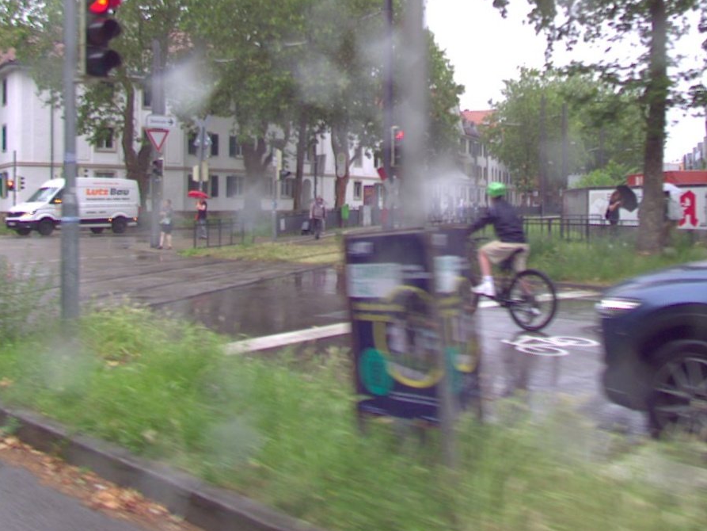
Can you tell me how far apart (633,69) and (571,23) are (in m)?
4.64

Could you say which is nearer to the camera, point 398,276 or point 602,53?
point 602,53

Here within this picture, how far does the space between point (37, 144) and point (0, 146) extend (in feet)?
15.1

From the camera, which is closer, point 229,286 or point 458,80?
point 229,286

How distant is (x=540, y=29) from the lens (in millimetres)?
19041

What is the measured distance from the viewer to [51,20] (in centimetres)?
3776

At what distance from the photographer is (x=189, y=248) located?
2339cm

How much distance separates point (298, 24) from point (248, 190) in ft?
63.4

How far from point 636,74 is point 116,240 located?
92.1 ft

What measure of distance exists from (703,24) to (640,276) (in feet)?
51.7

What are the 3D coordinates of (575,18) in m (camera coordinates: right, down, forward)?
(5.60, -6.01, 19.14)

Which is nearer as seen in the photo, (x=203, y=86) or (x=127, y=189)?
(x=203, y=86)

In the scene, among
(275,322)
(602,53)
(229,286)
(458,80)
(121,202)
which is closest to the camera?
(229,286)

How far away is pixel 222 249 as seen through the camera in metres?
22.6

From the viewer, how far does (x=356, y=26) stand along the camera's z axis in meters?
37.1

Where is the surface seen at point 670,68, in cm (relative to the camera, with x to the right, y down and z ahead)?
(571, -342, 1369)

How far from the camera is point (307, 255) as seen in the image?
19.7 meters

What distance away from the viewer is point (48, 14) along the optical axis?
3446 cm

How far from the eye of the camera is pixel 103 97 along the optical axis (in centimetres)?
4225

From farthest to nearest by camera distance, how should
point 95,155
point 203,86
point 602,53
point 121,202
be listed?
point 95,155 → point 121,202 → point 203,86 → point 602,53

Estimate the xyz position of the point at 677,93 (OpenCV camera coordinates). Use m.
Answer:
(6.28, -3.23, 14.77)

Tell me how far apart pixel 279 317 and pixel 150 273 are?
13.9m

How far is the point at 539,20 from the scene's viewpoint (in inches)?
744
